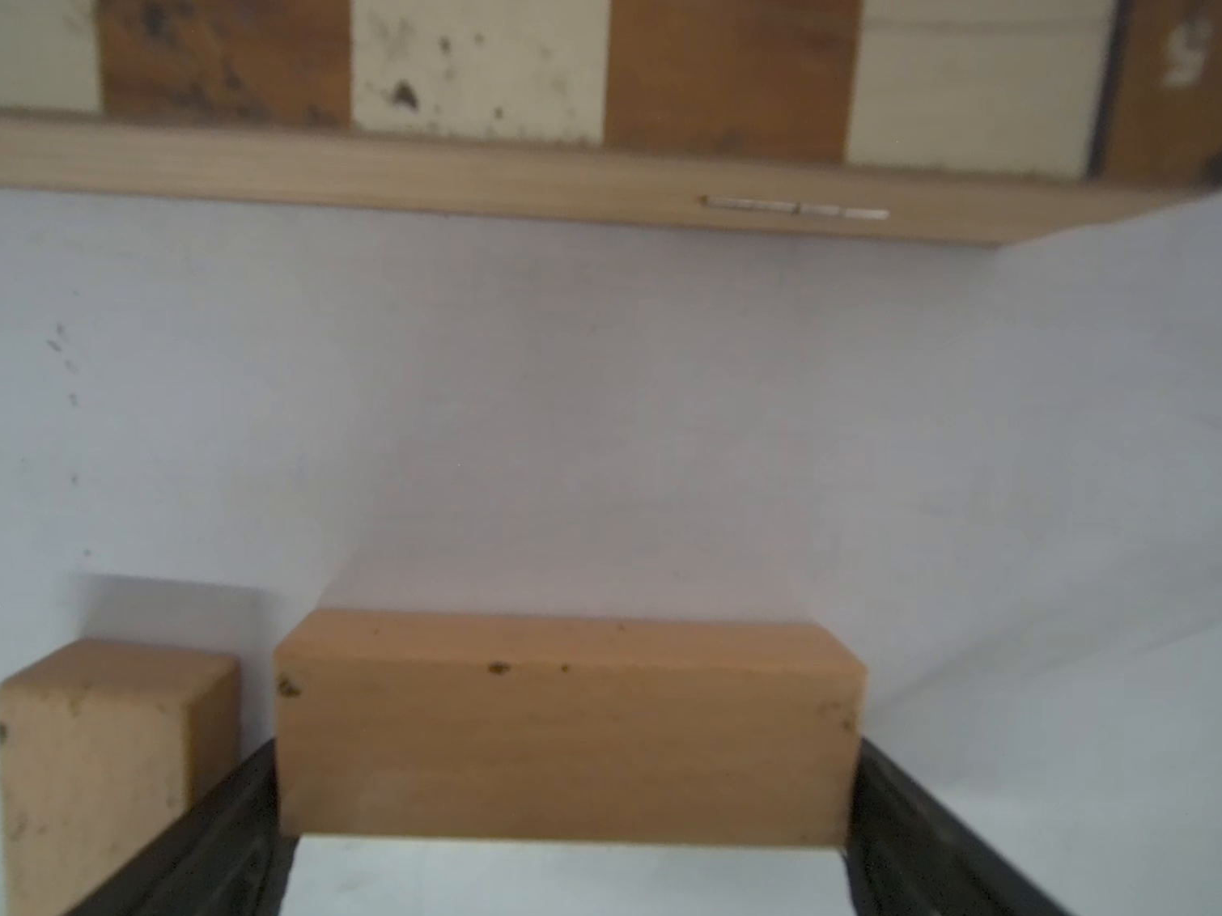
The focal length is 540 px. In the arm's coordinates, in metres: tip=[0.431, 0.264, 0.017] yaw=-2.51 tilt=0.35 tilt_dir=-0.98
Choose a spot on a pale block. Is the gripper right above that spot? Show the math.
Pale block: pixel (563, 723)
Spot straight below the gripper: (565, 775)
Gap right in the image ≈ -0.001 m
Gap up in the image ≈ 0.018 m
Image right, in the arm's axes = (cos(yaw), sin(yaw)) = (cos(-2.51), sin(-2.51)) = (-0.807, -0.590)
Image up, in the arm's axes = (-sin(yaw), cos(yaw)) = (0.590, -0.807)
Move = gap right × image right + gap up × image up = -0.001 × (-0.807, -0.590) + 0.018 × (0.590, -0.807) = (0.011, -0.014) m
Goal = tip + move = (0.431, 0.264) + (0.011, -0.014) = (0.442, 0.250) m
Length of the move = √(0.011² + (-0.014)²) = 0.018 m
Lined up (within 0.02 m)? 0.018 < 0.02, so yes
